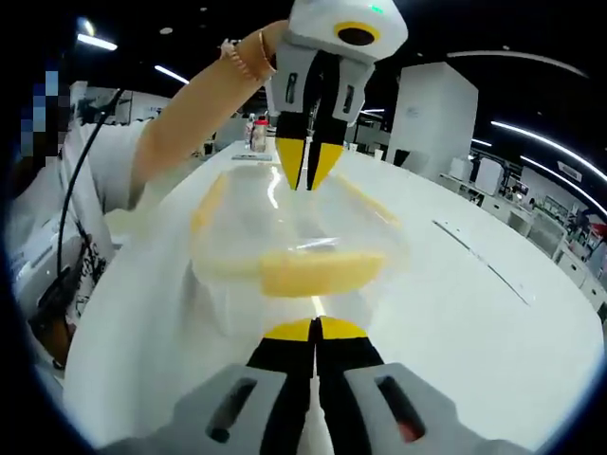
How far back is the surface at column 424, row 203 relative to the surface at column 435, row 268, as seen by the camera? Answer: Approximately 29.7 cm
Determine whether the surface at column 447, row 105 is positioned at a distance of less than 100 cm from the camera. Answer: No
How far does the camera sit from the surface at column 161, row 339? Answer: Approximately 9.9 cm
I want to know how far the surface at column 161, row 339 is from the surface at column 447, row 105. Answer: Approximately 345.9 cm
